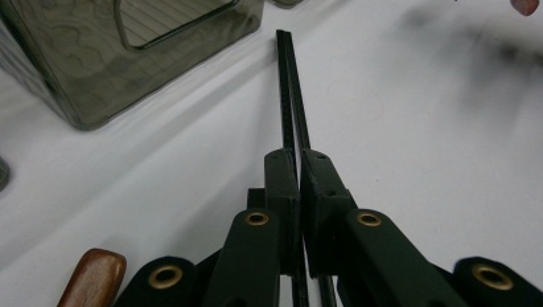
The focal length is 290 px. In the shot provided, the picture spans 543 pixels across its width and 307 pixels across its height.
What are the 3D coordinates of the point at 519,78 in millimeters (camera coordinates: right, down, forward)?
(210, -63, 242)

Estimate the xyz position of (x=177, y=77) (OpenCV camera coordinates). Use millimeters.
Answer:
(-57, -47, 174)

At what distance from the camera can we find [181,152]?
145 millimetres

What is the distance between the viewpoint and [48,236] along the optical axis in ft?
0.369

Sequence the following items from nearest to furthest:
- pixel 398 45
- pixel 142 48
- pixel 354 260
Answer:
pixel 354 260 → pixel 142 48 → pixel 398 45

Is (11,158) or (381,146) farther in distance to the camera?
(381,146)

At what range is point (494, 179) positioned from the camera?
0.171 metres

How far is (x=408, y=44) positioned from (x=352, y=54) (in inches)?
2.45

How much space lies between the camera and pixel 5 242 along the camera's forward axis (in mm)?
109

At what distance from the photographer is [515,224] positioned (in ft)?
0.507

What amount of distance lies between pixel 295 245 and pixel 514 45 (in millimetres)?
326

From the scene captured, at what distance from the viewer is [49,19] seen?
98mm

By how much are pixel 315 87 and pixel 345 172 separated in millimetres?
66

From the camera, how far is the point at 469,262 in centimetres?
5.9

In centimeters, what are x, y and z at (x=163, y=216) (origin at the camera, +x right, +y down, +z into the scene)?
(-4.8, 2.8, 12.5)

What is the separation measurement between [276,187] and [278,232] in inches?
0.71

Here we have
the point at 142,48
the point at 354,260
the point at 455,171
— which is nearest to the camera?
the point at 354,260

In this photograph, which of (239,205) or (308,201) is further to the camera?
(239,205)

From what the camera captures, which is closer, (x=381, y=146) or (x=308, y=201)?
(x=308, y=201)

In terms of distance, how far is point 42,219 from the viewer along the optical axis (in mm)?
116

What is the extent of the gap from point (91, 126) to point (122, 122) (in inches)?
0.56

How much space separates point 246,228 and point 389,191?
0.110 meters

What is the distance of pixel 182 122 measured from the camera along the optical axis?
156 mm
